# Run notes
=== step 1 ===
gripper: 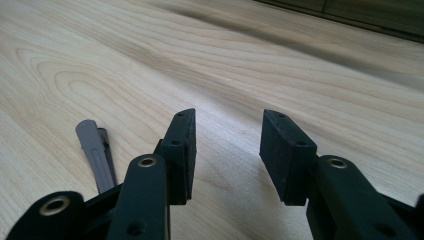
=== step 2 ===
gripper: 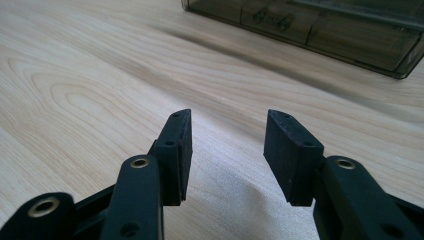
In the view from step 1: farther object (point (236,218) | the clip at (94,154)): the clip at (94,154)
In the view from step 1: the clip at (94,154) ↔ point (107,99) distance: 5 cm
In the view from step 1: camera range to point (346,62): 15 cm
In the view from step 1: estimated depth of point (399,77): 14 cm
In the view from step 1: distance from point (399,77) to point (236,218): 13 cm
